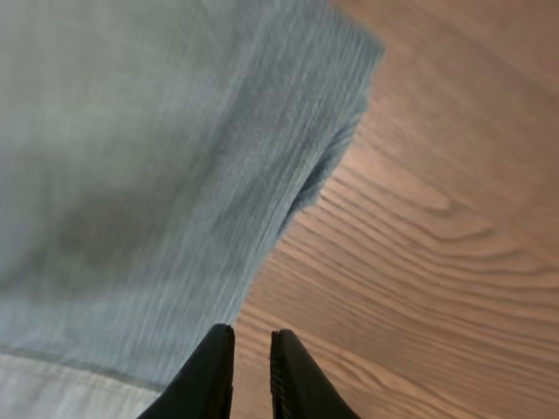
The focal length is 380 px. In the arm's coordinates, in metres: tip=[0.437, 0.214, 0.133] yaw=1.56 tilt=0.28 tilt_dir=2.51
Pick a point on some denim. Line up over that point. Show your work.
Denim: pixel (118, 132)
Where the gripper would land: (216, 216)
Error right in the picture ~ -0.053 m
Error up in the picture ~ 0.048 m
Picture right, in the arm's axes = (cos(yaw), sin(yaw)) = (cos(1.56), sin(1.56)) = (0.011, 1.000)
Picture up, in the arm's axes = (-sin(yaw), cos(yaw)) = (-1.000, 0.011)
Move = error right * picture right + error up * picture up = -0.053 * (0.011, 1.000) + 0.048 * (-1.000, 0.011) = (-0.049, -0.052) m
New position = tip + move = (0.437, 0.214) + (-0.049, -0.052) = (0.388, 0.162) m
Length of the move = sqrt((-0.049)**2 + (-0.052)**2) = 0.071 m
Already lined up (within 0.02 m)? 0.071 >= 0.02, so no
